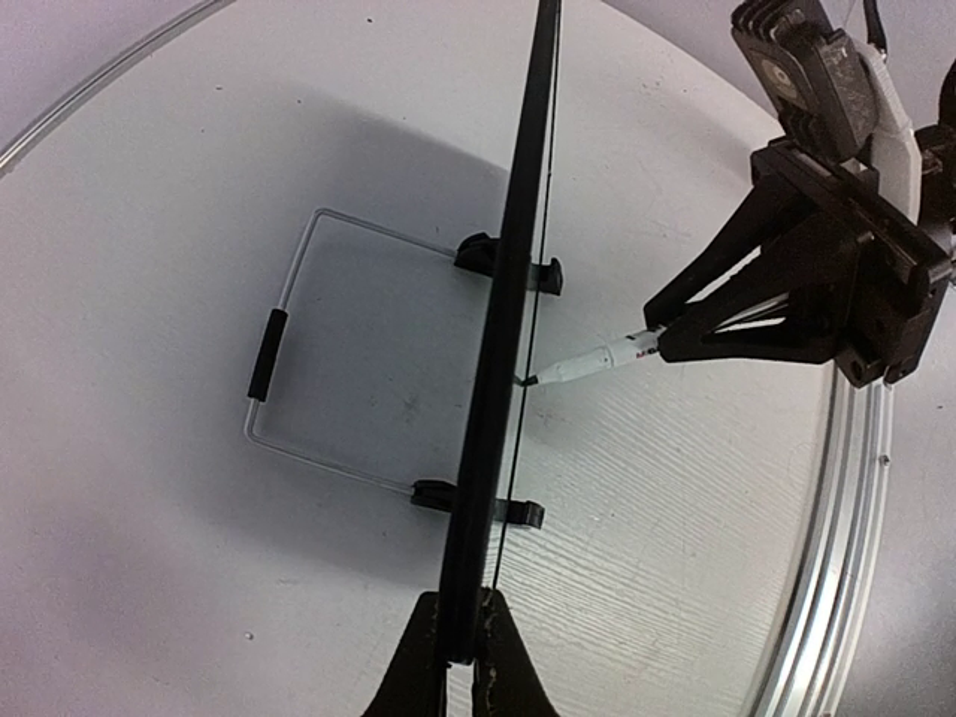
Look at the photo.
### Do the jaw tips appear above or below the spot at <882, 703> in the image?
above

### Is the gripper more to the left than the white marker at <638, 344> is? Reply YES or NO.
YES

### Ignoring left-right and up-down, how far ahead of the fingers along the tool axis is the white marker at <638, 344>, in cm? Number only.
10.3

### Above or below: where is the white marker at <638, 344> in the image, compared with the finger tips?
above

